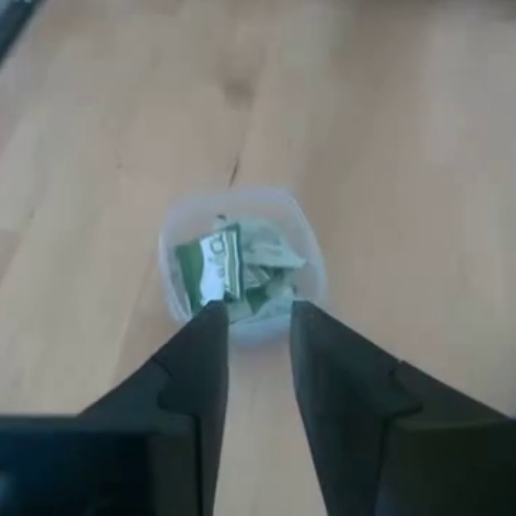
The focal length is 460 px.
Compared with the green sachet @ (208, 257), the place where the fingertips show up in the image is lower.
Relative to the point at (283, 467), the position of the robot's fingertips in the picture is higher.
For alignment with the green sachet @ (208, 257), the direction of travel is left.
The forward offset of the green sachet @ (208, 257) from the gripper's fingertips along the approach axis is 14.6 cm.
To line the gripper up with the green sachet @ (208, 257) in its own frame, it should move 1.3 cm to the left and 3.4 cm down.
